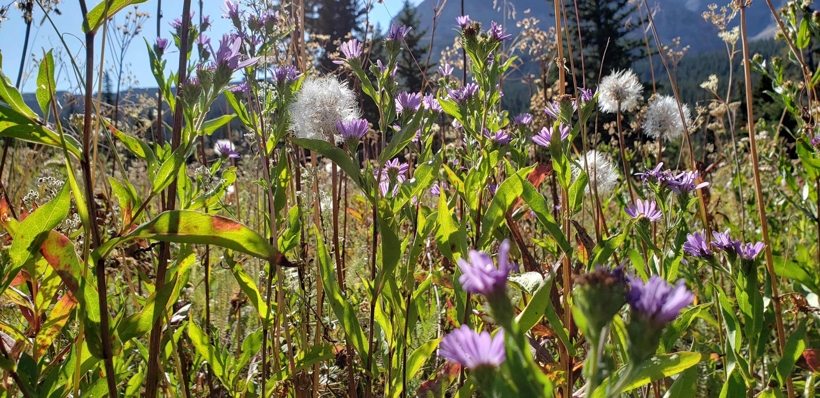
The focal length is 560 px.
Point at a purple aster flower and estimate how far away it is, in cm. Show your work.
Pixel: (658, 299)
Edge pixels: (626, 295), (691, 302)
Size in the image = sqrt((691 - 626)**2 + (302 - 295)**2) = 65 px
Real size ~ 2.6 cm
Distance = focal length * real size / size in the image = 560 * 2.6 / 65 = 22.4 cm
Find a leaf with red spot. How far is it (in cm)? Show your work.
Pixel: (196, 234)
Edge pixels: (97, 247), (266, 239)
Size in the image = sqrt((266 - 97)**2 + (247 - 239)**2) = 169 px
Real size ~ 9.3 cm
Distance = focal length * real size / size in the image = 560 * 9.3 / 169 = 30.8 cm
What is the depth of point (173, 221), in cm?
31.0
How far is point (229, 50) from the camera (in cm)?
38.7
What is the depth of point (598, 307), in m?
0.23
